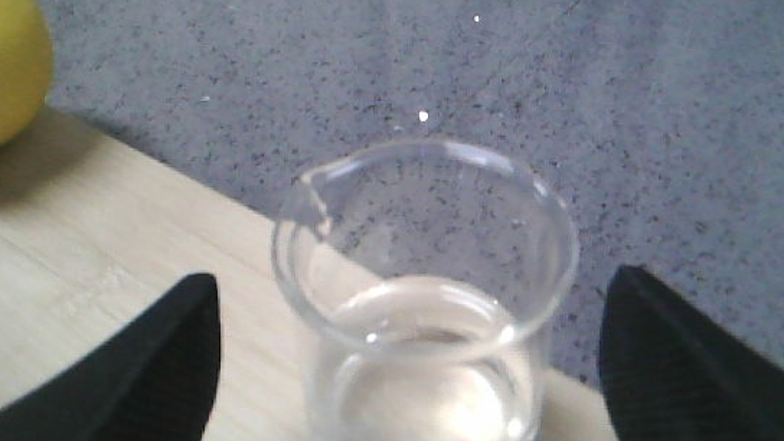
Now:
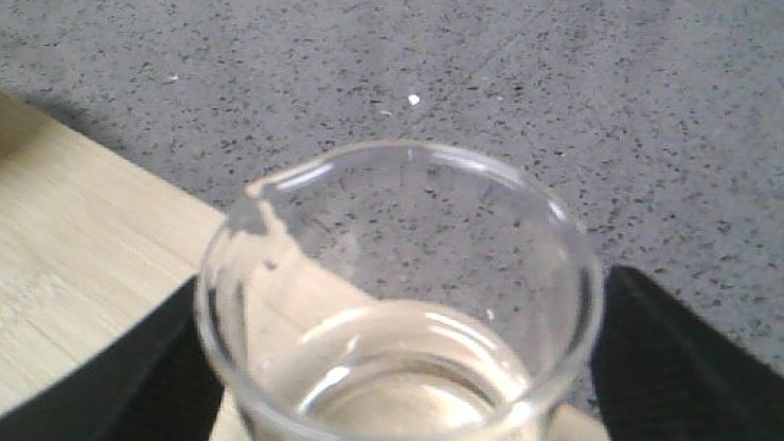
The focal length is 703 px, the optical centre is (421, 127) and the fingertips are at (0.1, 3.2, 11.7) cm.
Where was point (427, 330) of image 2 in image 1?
[441, 298]
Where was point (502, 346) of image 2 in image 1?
[500, 311]
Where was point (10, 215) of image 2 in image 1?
[76, 217]
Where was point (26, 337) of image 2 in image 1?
[99, 320]
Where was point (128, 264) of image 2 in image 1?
[180, 257]
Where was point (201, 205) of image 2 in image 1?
[240, 207]
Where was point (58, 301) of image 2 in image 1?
[123, 289]
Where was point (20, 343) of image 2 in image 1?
[95, 325]
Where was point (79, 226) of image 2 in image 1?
[136, 226]
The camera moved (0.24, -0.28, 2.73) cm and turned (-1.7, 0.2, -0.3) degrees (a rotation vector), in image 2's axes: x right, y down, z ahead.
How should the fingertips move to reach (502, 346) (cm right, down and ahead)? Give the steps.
Same point in image 1: (500, 311)
Lens distortion: small
Without the rotation = (500, 311) rotated by (1.7, -0.2, 0.3) degrees = (496, 289)
Shift in y = 289 − 346 = -57 px
Pixels from centre = 289 − 127 = 162 px
Depth = (focal length × move down − pixels from centre × move ahead) / shift = (703 × (-0.28) − 162 × 2.73) / (-57) = (-196.84 − 442.26) / (-57) = -639.1 / (-57) = 11.2 cm
Right of the camera = (x − centre x) × depth / focal length = (502 − 421) × 11.2 / 703 = 1.3 cm
Down from the camera = (y − centre y) × depth / focal length = (346 − 127) × 11.2 / 703 = 3.5 cm
Offset = (right, down, depth) − fingertips = (1.3, 3.5, 11.2) − (0.1, 3.2, 11.7) = (1.2, 0.3, -0.5) cm
If I closed now, would that point be between the fingertips? yes
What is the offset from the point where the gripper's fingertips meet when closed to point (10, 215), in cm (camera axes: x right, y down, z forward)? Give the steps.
Same point in image 1: (76, 217)
Lens distortion: small
Without the rotation = (76, 217) rotated by (1.7, -0.2, 0.3) degrees = (74, 194)
Shift in x = 74 − 10 = 64 px
Pixels from centre = 74 − 421 = -347 px
Depth = (focal length × move right − pixels from centre × move ahead) / shift = (703 × 0.24 − (-347) × 2.73) / 64 = (168.72 − (-947.31)) / 64 = 1116.03 / 64 = 17.4 cm
Right of the camera = (x − centre x) × depth / focal length = (10 − 421) × 17.4 / 703 = -10.2 cm
Down from the camera = (y − centre y) × depth / focal length = (215 − 127) × 17.4 / 703 = 2.2 cm
Offset = (right, down, depth) − fingertips = (-10.2, 2.2, 17.4) − (0.1, 3.2, 11.7) = (-10.3, -1.0, 5.7) cm
If I closed now, would that point be between the fingertips? no
